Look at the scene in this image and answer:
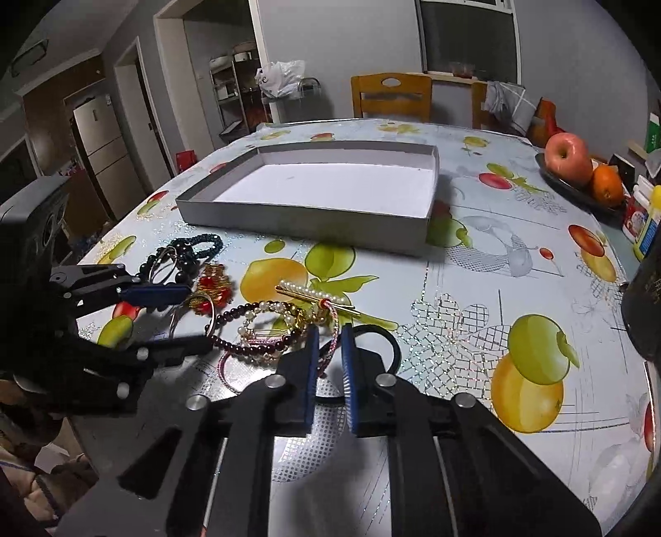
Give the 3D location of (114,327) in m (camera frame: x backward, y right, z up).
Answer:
(-0.178, -0.207, -0.055)

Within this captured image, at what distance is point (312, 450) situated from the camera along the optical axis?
0.340ft

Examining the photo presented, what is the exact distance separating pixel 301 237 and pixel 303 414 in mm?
180

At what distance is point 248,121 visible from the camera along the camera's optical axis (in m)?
2.185

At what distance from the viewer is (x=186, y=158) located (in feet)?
6.329

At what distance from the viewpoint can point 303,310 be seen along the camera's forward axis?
155 mm

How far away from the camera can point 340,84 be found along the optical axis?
3.730 feet

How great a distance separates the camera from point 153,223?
0.332 metres

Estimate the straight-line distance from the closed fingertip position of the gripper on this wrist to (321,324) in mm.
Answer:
32

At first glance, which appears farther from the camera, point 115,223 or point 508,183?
point 115,223

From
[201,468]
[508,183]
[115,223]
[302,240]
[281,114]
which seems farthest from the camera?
[115,223]

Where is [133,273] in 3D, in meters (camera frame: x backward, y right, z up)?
(-0.239, -0.231, -0.002)

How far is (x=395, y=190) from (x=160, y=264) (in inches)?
11.08

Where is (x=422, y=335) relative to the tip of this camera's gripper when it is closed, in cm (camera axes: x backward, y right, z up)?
(-1.5, 5.7, -0.2)

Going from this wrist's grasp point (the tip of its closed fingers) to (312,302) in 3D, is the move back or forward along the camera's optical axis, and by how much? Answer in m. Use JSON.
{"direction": "forward", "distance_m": 0.042}

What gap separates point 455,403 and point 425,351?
0.242 ft

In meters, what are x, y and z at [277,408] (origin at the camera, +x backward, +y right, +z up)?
(-0.070, -0.016, -0.043)

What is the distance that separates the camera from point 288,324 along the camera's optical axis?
0.151m

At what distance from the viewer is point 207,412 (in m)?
0.061

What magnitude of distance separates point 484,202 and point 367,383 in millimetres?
265

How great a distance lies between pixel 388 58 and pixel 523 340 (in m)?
1.405

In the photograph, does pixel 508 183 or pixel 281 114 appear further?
pixel 281 114

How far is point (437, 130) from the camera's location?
0.485m

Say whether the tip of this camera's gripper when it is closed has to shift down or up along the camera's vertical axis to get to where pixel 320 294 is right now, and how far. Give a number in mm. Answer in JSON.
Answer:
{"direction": "up", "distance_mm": 21}

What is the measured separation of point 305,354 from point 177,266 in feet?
0.594

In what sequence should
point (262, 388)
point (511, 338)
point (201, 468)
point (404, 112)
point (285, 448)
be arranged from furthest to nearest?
point (404, 112) > point (511, 338) > point (285, 448) > point (262, 388) > point (201, 468)
